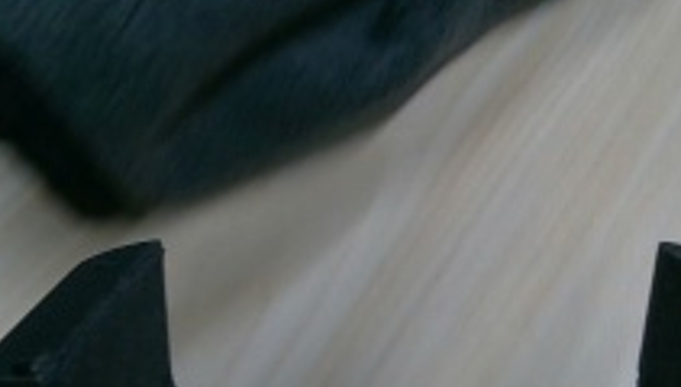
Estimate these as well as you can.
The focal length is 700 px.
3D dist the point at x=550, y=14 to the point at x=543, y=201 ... 6.0 centimetres
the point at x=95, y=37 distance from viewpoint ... 13.1 centimetres
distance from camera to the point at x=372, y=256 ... 14.9 centimetres
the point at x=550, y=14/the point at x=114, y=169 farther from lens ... the point at x=550, y=14
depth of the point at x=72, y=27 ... 13.0 centimetres
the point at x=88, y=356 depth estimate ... 7.4 centimetres
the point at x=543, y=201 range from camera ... 15.7 centimetres
